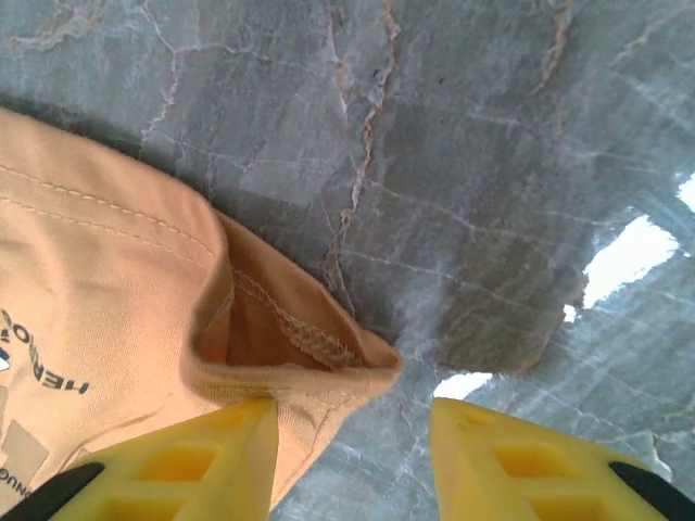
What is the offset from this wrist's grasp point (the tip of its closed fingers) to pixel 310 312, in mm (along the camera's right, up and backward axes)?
(-10, 22, -5)

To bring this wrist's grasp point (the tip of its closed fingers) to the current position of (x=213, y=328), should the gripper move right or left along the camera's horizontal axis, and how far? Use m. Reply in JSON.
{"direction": "left", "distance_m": 0.032}

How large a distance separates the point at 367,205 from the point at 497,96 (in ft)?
0.102

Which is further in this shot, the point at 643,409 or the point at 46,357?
the point at 46,357

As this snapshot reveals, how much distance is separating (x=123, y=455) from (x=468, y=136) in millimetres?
77

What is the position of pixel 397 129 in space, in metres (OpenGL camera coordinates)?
(0.008, 0.023, -0.078)

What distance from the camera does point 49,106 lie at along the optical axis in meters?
0.095

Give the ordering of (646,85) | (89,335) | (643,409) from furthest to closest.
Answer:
(89,335), (643,409), (646,85)

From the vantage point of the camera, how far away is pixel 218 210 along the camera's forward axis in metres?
0.096

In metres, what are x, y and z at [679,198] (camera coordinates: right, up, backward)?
(0.055, 0.010, -0.071)

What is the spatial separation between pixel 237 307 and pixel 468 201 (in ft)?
0.192

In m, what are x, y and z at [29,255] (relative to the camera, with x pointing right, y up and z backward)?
(-0.084, 0.000, -0.110)

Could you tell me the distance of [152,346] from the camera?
113mm

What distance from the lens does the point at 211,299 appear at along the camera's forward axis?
3.75 inches

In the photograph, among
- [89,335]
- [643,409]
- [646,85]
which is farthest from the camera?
[89,335]

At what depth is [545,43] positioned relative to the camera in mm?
66

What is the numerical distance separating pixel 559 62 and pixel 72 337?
5.14 inches

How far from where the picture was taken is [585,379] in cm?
9.1

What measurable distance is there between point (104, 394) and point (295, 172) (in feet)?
0.295

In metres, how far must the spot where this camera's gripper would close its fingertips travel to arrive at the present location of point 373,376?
0.010

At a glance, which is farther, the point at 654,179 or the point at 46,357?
the point at 46,357

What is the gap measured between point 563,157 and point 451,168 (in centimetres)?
1.9

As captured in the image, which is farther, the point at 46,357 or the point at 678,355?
the point at 46,357

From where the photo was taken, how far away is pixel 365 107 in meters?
0.078

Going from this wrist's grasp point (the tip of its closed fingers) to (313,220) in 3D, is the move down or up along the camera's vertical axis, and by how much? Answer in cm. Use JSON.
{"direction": "up", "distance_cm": 4.3}

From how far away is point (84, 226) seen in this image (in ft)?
0.337

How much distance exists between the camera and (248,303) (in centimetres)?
10.1
